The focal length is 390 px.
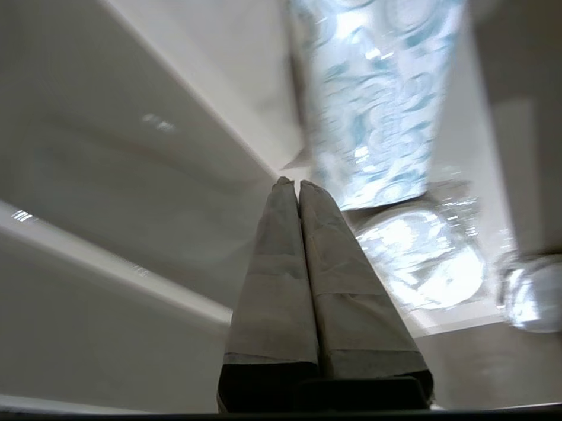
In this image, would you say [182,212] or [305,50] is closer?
[305,50]

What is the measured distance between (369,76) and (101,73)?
17.3 cm

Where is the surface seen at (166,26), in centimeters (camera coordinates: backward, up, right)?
(-25.1, 12.1, -7.6)

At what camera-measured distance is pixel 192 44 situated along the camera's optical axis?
0.860ft

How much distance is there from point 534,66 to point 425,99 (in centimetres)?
13.7

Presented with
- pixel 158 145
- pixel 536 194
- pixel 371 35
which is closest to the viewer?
pixel 371 35

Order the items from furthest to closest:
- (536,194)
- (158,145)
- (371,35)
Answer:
1. (536,194)
2. (158,145)
3. (371,35)

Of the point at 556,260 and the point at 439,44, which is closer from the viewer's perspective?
the point at 439,44

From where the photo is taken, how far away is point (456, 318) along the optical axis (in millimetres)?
799

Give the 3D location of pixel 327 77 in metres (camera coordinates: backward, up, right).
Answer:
(-0.223, 0.076, 0.026)

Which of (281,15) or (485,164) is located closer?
(281,15)

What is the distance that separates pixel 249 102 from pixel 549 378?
0.724m

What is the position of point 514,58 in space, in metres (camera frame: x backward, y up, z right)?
(-0.299, 0.114, 0.175)

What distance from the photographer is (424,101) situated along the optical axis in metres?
0.233

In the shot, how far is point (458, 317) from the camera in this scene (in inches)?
31.35

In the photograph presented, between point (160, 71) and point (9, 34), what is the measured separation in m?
0.090

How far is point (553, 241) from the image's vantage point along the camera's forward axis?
1.640 feet

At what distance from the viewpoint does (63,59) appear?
23.7 centimetres

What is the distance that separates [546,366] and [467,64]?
0.639 metres

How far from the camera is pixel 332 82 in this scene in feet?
0.733

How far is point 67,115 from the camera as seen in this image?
26.1 cm

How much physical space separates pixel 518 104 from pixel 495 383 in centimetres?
59.2

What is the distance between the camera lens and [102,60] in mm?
247
